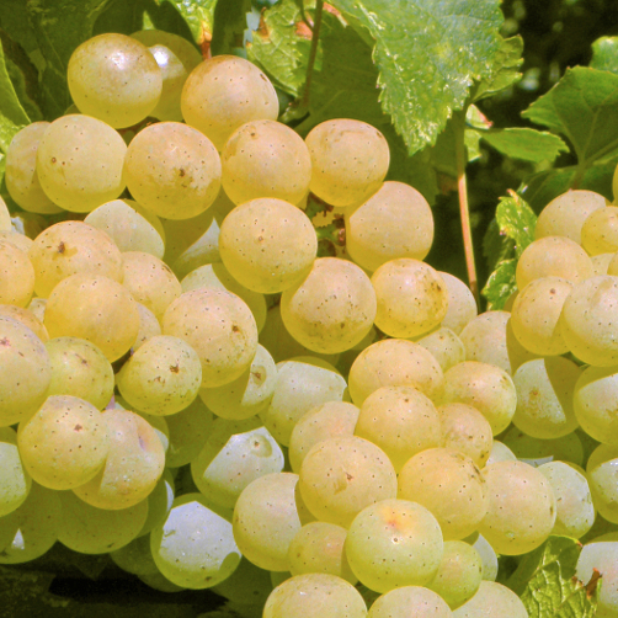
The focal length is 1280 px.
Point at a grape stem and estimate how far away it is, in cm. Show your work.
Pixel: (464, 204)
Edges: (457, 113), (477, 300)
Apparent span = √((477 - 457)² + (300 - 113)²) = 188 px
Real span ≈ 3.7 cm
Distance = focal length · real span / apparent span = 1280 · 3.7 / 188 = 25.2 cm
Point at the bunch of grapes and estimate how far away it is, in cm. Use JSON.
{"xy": [385, 408], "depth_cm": 19.4}
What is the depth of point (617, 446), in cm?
21.2
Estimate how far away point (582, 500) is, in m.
0.211
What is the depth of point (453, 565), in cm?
19.2
